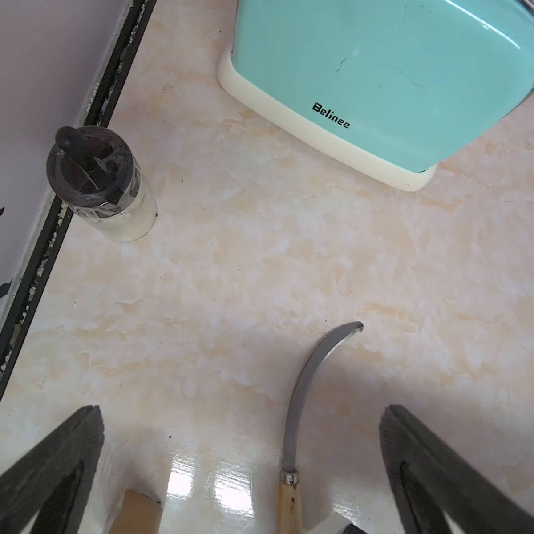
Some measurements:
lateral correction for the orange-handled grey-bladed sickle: Right
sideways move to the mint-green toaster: 13 cm to the right
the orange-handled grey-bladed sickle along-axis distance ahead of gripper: 10 cm
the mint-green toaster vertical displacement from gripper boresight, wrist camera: 10 cm up
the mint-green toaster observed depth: 25 cm
